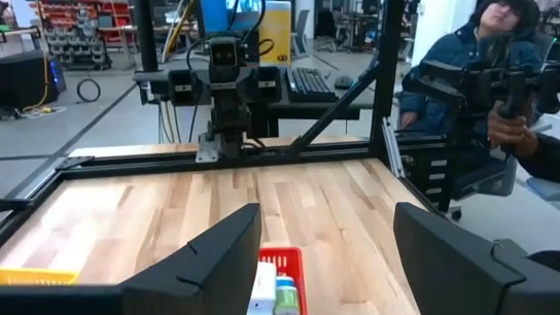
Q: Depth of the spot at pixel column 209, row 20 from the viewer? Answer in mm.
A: 973 mm
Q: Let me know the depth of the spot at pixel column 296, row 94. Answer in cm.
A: 103.9 cm
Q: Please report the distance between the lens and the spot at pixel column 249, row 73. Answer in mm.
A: 550 mm
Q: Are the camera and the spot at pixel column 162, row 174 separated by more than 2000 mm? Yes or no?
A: no
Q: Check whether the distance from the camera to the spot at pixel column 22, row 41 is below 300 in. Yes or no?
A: yes
